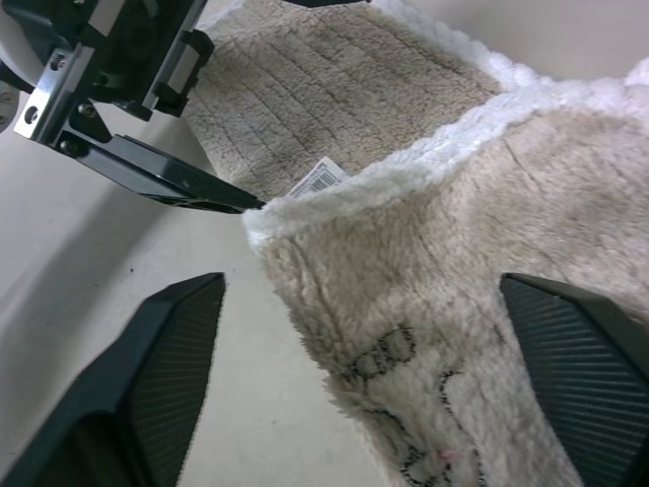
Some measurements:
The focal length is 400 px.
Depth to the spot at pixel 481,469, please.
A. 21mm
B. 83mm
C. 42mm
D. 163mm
B
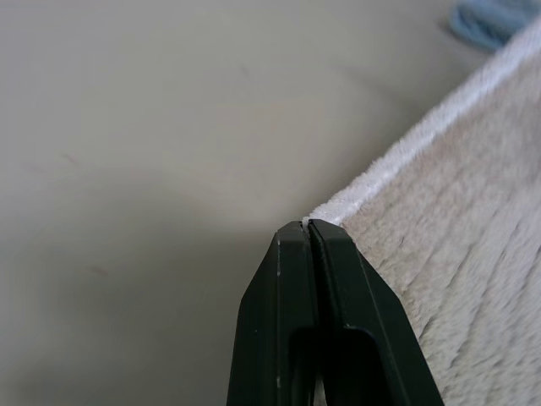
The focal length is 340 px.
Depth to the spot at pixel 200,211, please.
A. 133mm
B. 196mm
A
